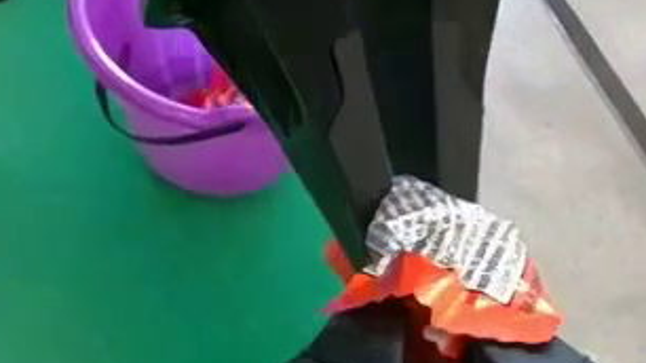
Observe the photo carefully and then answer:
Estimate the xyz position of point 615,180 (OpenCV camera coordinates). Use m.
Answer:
(0.706, -0.003, 1.610)

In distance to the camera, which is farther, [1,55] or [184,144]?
[1,55]

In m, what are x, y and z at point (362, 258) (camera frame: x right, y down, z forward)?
(0.007, 0.014, 0.123)

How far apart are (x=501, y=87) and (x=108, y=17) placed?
140.7 cm

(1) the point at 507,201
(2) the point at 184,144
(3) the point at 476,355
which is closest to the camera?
(3) the point at 476,355

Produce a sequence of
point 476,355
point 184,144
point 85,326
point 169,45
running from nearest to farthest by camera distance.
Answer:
point 476,355 → point 184,144 → point 85,326 → point 169,45

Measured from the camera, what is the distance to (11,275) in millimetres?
428

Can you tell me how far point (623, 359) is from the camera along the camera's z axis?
136.8 centimetres

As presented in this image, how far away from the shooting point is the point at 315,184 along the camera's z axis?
0.132 metres

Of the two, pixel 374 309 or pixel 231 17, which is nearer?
pixel 374 309

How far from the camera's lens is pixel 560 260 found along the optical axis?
4.806 feet

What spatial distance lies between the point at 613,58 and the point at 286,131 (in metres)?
1.909

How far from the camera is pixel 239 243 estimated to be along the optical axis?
463 millimetres

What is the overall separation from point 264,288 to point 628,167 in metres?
1.435

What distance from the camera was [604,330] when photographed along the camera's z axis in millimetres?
1395

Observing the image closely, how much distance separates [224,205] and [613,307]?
120.6 centimetres

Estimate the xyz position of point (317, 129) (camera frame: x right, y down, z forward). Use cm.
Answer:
(-0.1, -0.9, 12.1)

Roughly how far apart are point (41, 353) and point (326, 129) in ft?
1.135

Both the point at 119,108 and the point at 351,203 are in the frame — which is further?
the point at 119,108

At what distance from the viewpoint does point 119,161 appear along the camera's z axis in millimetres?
480

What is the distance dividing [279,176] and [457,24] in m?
0.356

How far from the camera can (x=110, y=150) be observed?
483 millimetres

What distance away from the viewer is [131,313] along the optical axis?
1.403ft
